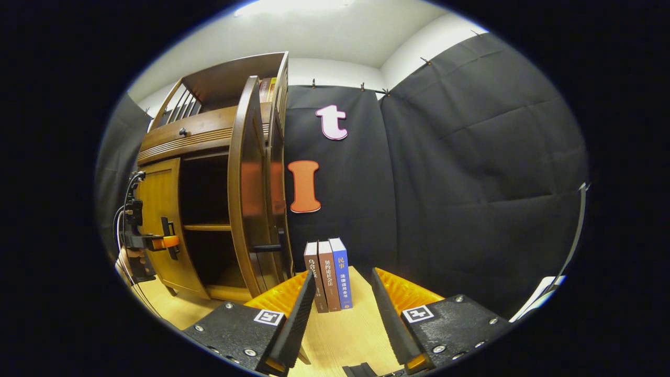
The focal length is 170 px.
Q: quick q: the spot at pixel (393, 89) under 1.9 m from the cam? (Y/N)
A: Y
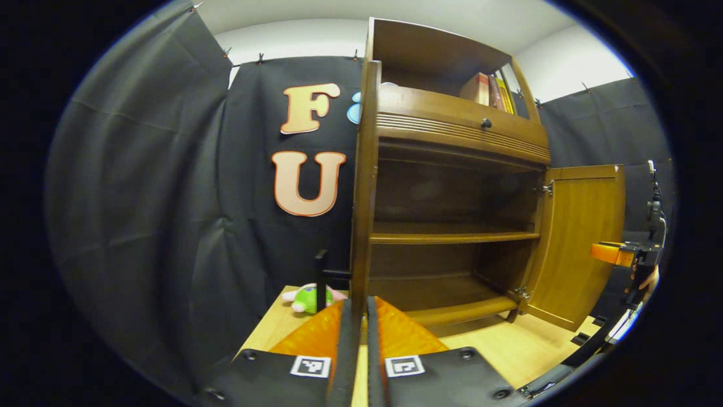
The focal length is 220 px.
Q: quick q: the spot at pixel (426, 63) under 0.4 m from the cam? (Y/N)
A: N
